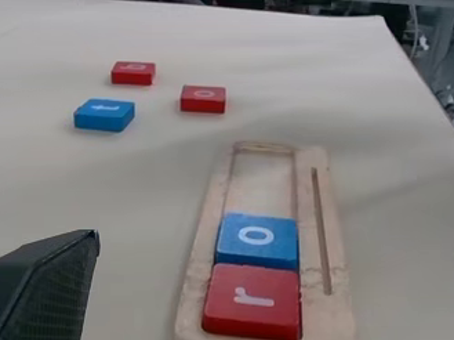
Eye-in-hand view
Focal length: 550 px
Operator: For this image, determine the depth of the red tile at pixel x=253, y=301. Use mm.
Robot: 171 millimeters
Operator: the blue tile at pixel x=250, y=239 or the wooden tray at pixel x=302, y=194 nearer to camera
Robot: The blue tile
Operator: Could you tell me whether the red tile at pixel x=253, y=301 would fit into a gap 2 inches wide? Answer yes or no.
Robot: Yes
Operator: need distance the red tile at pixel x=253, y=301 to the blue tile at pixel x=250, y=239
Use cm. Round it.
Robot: 3 centimeters
